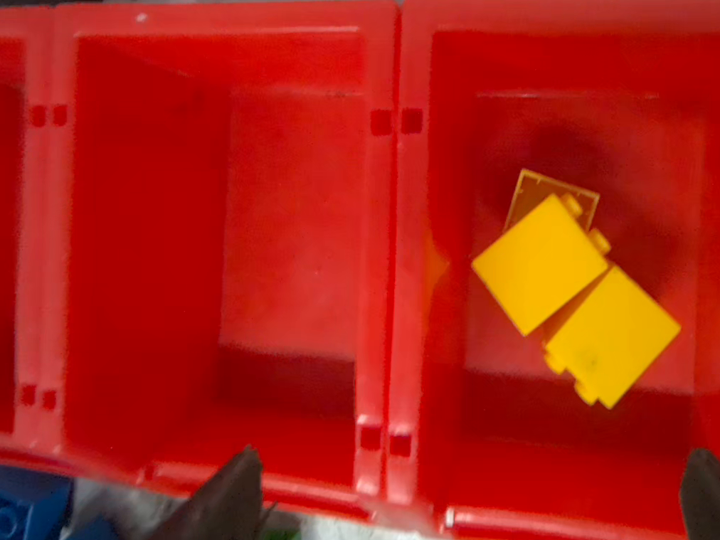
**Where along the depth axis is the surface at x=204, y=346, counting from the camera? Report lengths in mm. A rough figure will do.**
247 mm.

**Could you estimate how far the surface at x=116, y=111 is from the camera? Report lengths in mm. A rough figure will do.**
190 mm.

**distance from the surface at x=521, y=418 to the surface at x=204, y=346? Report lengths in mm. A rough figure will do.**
146 mm.

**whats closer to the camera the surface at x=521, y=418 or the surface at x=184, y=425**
The surface at x=521, y=418.

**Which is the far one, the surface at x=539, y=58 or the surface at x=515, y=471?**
The surface at x=515, y=471.

